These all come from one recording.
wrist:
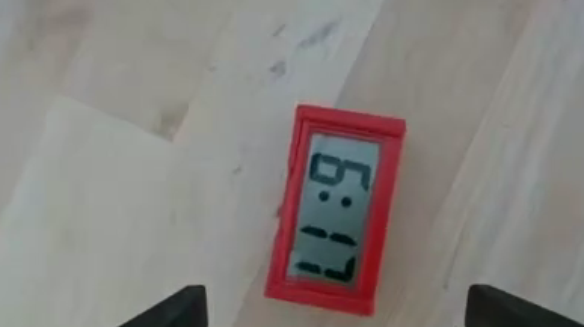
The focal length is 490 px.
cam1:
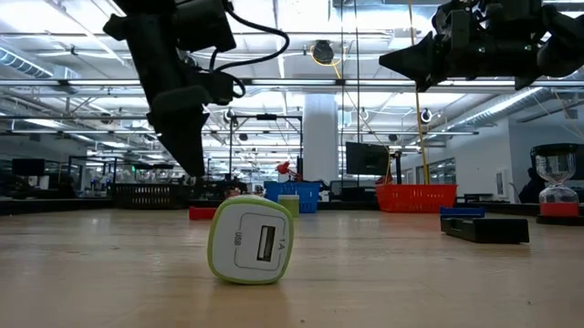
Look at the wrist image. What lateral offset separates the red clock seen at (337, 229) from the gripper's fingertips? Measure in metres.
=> 0.004 meters to the right
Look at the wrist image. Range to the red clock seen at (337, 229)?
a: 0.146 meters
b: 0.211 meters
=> a
